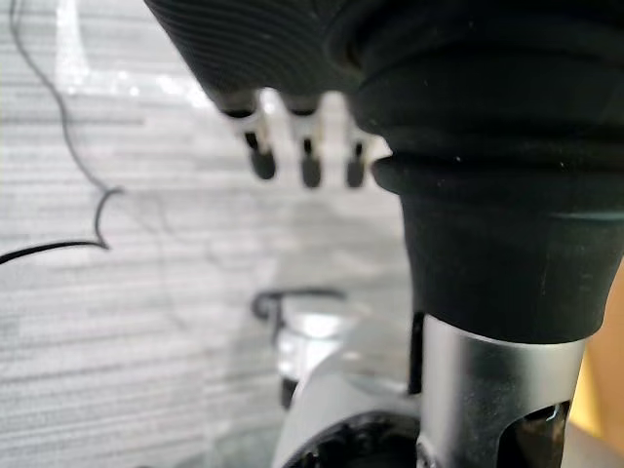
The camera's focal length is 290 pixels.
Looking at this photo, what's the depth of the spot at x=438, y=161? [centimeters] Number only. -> 6.6
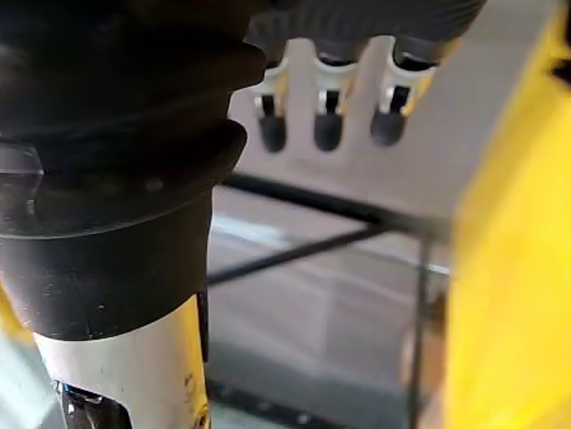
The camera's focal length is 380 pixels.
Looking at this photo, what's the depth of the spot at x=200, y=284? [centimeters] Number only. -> 8.7
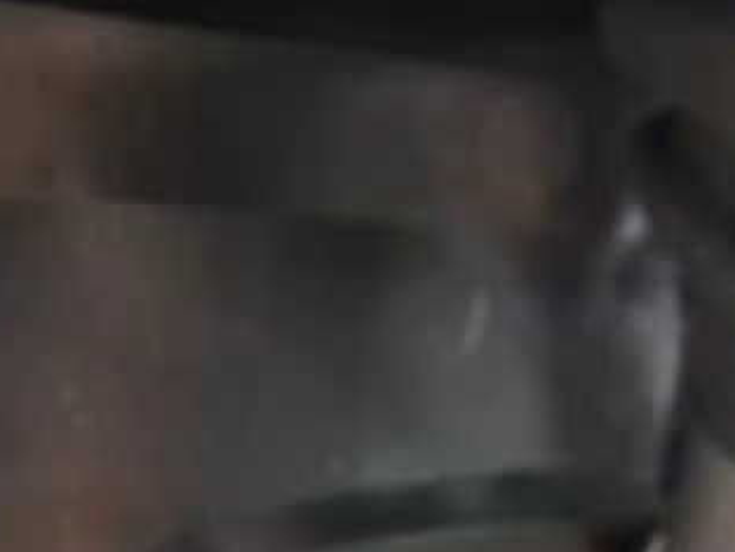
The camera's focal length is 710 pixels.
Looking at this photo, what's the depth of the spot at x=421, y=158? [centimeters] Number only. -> 10.5
